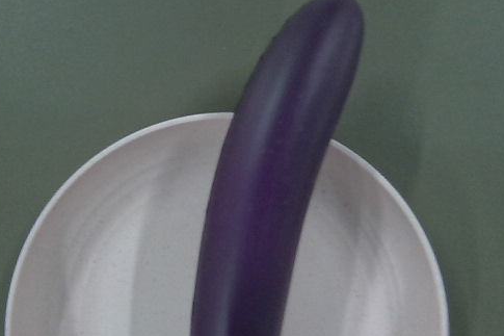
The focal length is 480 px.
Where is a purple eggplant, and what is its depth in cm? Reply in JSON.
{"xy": [298, 84], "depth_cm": 16.5}
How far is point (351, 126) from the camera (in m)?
0.24
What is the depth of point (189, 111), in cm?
24.9
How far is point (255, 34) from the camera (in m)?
0.25
